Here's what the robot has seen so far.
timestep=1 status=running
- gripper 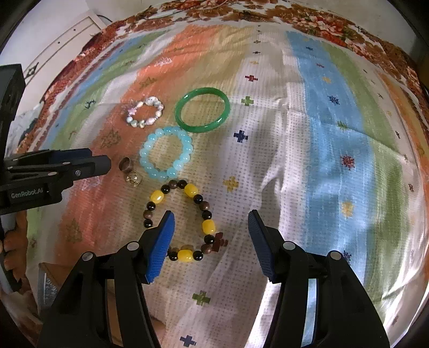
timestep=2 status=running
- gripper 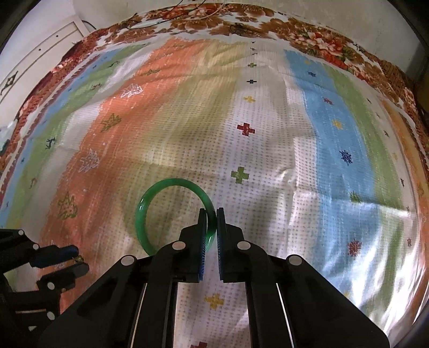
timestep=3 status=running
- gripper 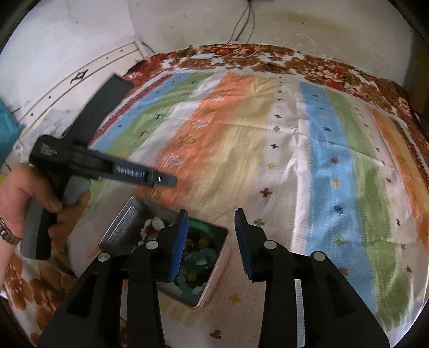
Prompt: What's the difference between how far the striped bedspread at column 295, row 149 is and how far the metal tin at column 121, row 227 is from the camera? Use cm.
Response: The striped bedspread at column 295, row 149 is 12.3 cm farther back.

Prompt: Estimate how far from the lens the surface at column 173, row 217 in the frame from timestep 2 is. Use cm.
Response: 13.8 cm.

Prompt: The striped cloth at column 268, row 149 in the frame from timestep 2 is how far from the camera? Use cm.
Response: That's 16.4 cm.

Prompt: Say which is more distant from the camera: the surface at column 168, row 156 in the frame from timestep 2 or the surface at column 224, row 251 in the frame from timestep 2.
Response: The surface at column 168, row 156 in the frame from timestep 2 is the farther one.

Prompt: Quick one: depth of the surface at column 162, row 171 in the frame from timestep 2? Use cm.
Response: That's 15.8 cm.

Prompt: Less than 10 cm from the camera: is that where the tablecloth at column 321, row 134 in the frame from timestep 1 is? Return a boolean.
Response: false

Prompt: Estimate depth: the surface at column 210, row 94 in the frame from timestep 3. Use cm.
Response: About 50.5 cm from the camera.

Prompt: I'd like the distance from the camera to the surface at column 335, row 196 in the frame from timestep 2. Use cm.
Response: Around 14.0 cm.

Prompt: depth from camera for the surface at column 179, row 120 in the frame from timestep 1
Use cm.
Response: Somewhere near 20.0 cm.

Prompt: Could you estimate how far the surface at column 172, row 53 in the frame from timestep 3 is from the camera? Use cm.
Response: 90.2 cm or so.

